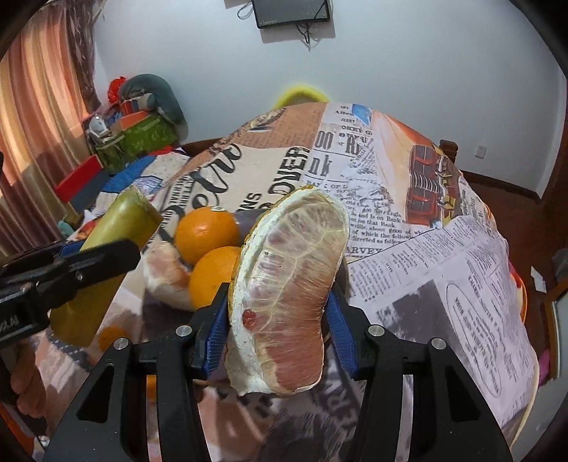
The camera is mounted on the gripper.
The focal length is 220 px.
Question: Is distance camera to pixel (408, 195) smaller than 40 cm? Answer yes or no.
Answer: yes

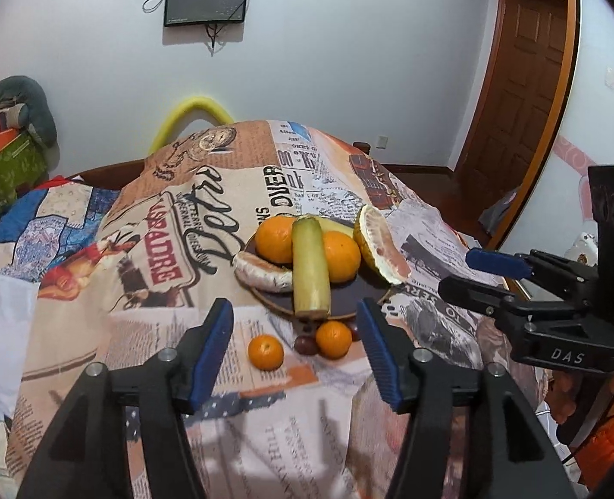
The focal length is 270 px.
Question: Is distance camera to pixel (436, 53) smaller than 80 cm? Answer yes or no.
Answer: no

